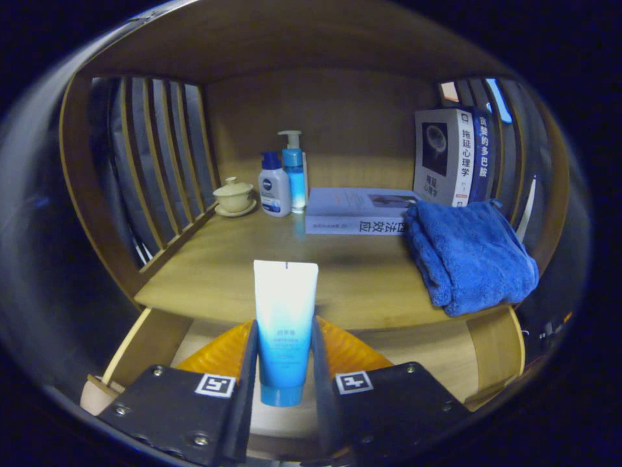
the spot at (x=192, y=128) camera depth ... 344 mm.
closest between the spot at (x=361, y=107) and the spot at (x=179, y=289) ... The spot at (x=179, y=289).
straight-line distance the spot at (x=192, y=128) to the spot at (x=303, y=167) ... 261 mm.
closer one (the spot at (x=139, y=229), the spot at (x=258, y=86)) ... The spot at (x=258, y=86).
